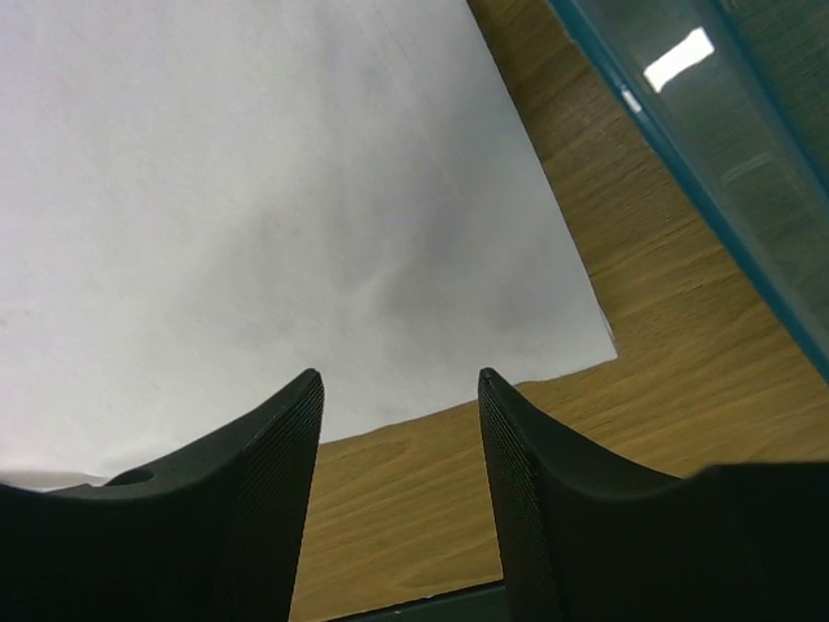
How far is the white cloth at pixel (x=254, y=191) from where the fingertips are (metres)?
0.073 meters

